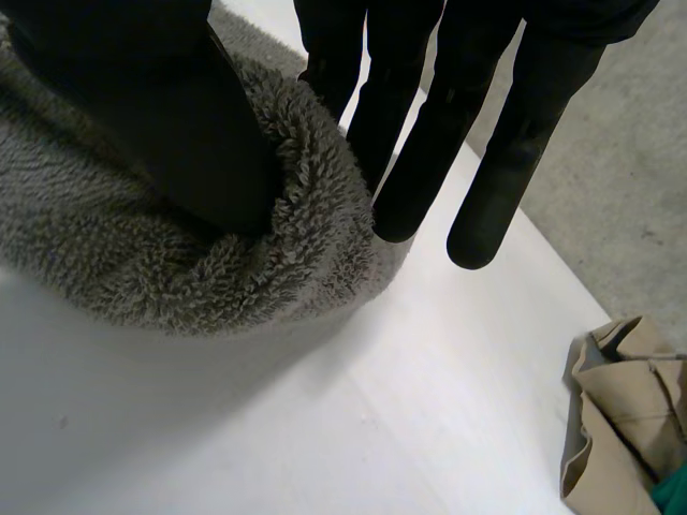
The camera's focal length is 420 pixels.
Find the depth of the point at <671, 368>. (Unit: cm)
29.0 cm

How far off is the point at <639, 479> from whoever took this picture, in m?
0.253 m

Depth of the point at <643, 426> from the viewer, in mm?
266 mm

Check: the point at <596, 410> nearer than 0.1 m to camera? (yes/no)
no

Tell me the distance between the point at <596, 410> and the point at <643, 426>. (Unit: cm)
2.6 cm

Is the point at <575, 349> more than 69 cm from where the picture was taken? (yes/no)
no

